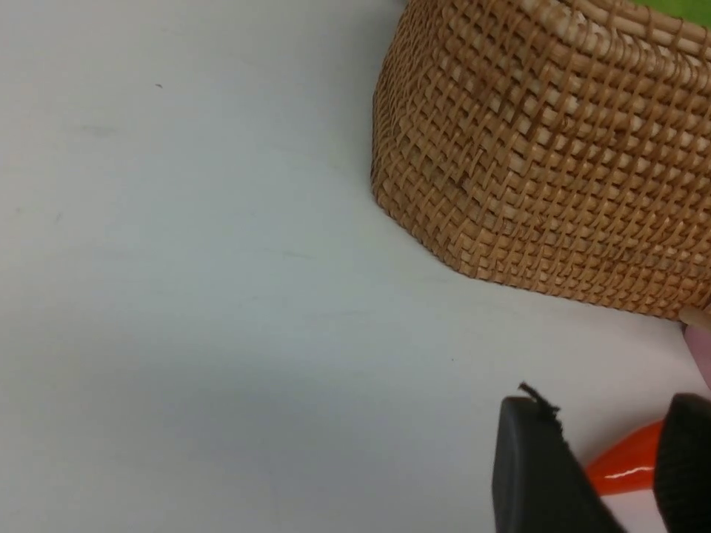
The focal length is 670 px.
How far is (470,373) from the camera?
0.272 metres

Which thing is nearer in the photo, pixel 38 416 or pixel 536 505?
pixel 536 505

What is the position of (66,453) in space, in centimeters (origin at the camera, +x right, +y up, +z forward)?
(-8.7, -5.6, 20.0)

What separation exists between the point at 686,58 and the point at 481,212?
9.4 cm

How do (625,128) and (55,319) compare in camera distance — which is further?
(625,128)

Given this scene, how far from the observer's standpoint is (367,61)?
43.3 centimetres

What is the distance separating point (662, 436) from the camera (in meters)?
0.117

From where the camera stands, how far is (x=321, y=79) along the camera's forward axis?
400 mm

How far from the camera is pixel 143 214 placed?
27.8 cm

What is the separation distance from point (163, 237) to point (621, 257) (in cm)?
20.1

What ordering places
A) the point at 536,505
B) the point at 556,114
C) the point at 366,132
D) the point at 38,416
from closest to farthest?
the point at 536,505 < the point at 38,416 < the point at 556,114 < the point at 366,132

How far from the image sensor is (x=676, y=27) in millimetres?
241

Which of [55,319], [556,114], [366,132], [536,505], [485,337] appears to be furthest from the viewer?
[366,132]

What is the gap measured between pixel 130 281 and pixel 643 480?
7.97 inches

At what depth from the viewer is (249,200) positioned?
30.5 centimetres

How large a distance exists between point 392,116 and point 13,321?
192mm

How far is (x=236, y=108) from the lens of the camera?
1.158ft

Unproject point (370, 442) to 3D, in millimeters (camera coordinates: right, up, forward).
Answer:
(5, -62, 235)

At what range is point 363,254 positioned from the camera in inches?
11.94

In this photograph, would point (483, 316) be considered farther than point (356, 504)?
Yes

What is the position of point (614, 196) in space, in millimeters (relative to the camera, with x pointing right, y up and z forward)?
(107, 29, 280)

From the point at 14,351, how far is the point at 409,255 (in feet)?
0.556

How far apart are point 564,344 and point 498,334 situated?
0.107 ft
